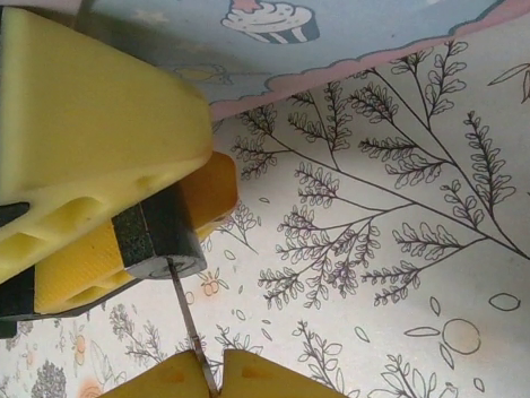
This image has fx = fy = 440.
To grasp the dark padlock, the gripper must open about 2 cm.
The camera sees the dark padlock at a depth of 9 cm.
